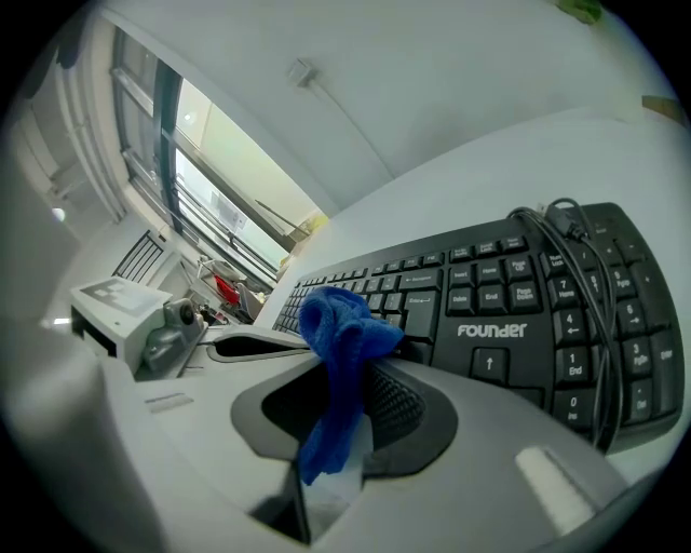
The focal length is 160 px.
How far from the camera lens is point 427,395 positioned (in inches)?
2.02

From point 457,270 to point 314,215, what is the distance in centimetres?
131.2

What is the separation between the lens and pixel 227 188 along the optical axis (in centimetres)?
121.4

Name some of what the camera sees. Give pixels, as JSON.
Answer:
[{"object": "black cable", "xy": [579, 282]}]

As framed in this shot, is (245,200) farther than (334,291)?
Yes

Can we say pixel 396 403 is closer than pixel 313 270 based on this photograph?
Yes

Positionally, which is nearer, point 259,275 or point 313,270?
point 313,270

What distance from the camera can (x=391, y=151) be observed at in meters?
0.495

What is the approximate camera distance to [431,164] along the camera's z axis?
1.133 ft

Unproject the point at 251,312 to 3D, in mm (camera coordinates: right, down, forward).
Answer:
(-567, 249, 850)

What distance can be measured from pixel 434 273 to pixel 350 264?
4.93 inches

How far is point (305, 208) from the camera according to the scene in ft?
4.146

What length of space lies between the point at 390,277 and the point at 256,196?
1576 millimetres

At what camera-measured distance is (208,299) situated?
297.4 centimetres

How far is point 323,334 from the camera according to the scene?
9.4cm

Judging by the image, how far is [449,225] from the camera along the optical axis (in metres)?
0.175

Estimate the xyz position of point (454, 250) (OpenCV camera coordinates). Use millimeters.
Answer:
(86, -16, 119)

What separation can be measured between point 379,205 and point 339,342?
372mm
